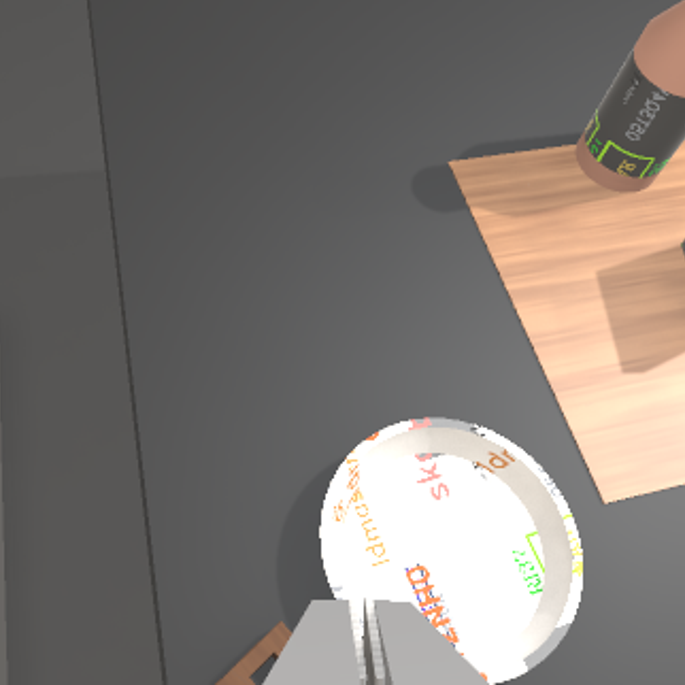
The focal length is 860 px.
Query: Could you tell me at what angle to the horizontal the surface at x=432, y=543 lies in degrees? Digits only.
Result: 0
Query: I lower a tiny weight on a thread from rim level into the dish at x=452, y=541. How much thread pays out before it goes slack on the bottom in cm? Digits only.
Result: 1.5
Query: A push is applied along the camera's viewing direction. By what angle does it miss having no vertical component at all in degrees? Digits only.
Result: 59
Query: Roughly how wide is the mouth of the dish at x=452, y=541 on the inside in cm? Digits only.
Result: 11.2
